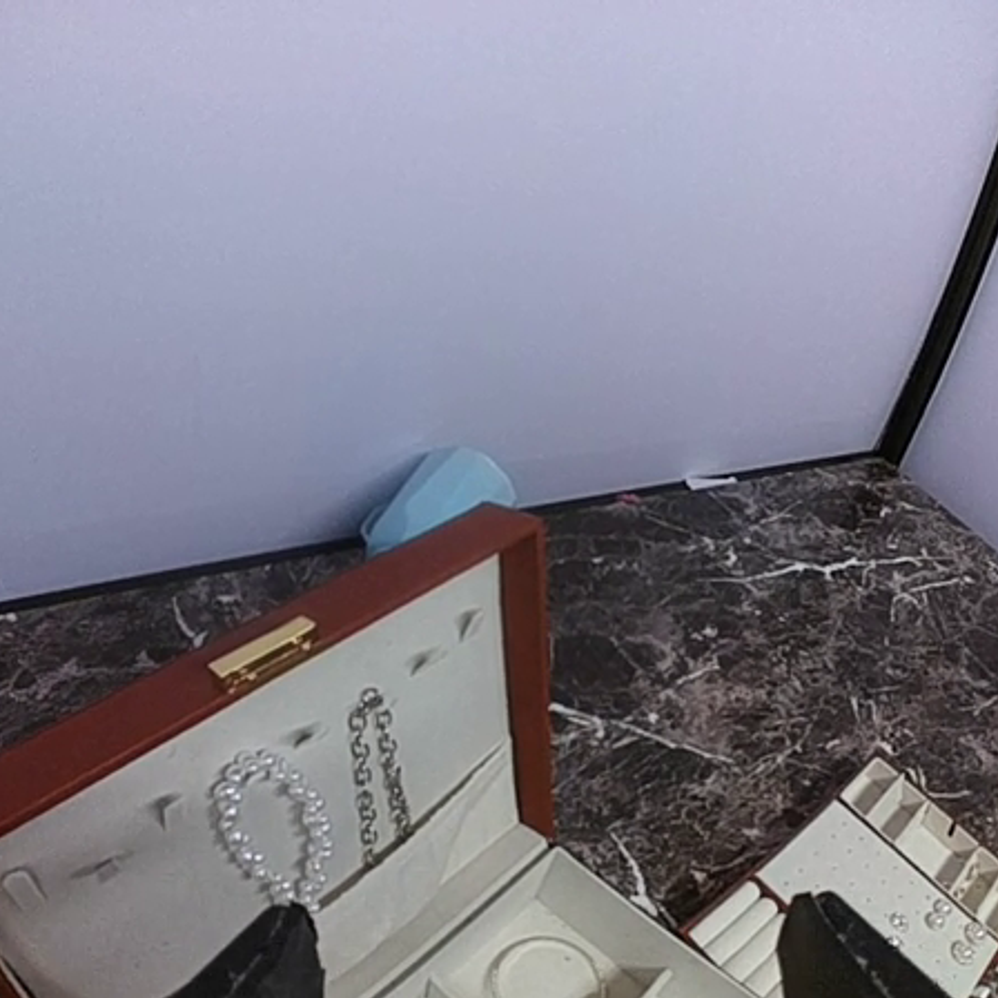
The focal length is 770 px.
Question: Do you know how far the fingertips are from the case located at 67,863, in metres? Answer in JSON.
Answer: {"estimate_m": 0.157}

